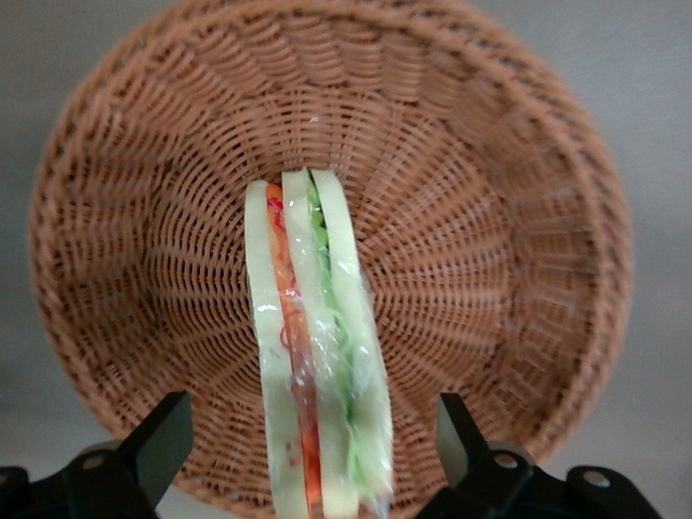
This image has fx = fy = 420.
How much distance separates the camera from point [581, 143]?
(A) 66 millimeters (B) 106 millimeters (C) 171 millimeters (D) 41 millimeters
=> C
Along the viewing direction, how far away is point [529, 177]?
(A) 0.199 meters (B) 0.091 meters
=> A
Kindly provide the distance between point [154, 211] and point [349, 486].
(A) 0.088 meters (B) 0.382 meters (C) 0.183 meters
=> C
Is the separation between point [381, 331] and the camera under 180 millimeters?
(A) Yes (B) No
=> B
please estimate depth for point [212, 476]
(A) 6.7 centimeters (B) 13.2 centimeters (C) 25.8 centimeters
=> C
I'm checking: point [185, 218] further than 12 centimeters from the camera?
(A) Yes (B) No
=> A
